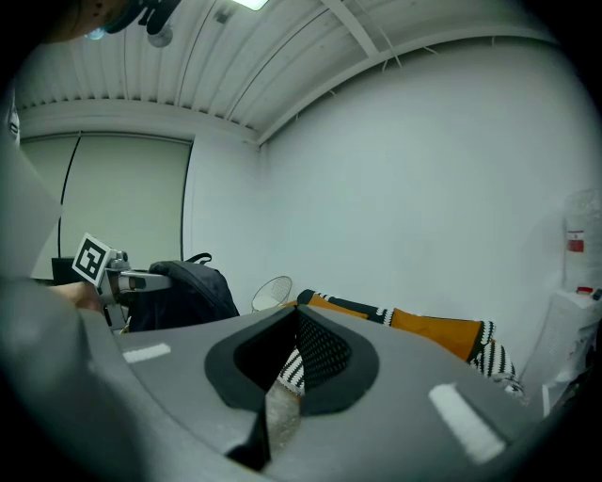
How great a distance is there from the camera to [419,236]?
0.86m

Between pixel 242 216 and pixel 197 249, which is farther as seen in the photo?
pixel 242 216

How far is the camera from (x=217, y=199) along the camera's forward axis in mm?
1849

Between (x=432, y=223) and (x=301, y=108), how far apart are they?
2.05 metres

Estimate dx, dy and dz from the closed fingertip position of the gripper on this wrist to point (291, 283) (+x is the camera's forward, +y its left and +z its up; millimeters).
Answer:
(1701, 107, -550)

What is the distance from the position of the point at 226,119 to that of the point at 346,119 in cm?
185.2

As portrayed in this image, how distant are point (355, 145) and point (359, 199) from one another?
1.838 ft

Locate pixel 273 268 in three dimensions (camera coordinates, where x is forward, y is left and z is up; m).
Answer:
(2.055, 0.393, -0.459)

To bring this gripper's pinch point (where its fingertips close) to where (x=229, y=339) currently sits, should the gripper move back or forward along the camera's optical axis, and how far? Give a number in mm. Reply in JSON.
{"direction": "back", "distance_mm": 48}

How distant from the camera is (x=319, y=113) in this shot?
58.82 inches

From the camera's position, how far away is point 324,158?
1.46 metres

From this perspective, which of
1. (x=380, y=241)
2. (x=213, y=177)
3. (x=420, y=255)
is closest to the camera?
(x=420, y=255)

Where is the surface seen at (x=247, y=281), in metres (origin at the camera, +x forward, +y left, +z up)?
(2.112, 0.817, -0.696)

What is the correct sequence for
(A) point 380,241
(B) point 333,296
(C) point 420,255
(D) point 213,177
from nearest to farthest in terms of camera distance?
1. (C) point 420,255
2. (A) point 380,241
3. (B) point 333,296
4. (D) point 213,177

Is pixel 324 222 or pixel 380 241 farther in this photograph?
pixel 324 222

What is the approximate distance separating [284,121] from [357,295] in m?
2.47

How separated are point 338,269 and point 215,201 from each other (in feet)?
6.05

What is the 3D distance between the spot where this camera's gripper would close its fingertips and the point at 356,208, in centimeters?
127.3

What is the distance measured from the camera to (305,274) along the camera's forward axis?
1.65 m

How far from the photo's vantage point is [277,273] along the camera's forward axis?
200.2cm

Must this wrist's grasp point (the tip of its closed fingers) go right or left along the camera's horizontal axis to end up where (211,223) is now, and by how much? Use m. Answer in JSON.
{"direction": "left", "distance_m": 1.227}

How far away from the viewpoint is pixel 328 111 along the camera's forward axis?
4.573ft

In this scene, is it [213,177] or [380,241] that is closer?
[380,241]

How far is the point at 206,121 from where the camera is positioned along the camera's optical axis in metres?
1.54

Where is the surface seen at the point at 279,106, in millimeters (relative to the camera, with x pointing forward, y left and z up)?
(1618, 289, 1894)

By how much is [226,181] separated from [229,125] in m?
0.95

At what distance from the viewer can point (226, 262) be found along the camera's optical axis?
191.2 centimetres
